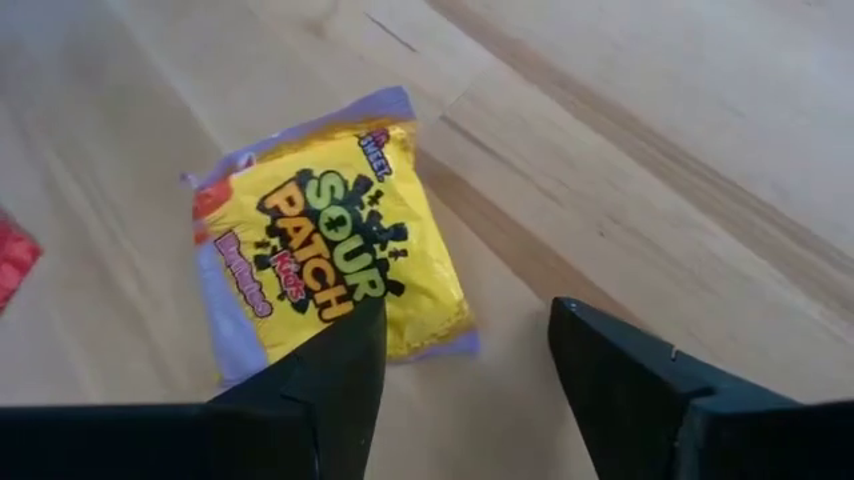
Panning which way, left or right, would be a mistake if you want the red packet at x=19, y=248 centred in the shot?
right
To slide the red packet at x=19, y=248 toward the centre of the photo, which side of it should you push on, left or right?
left
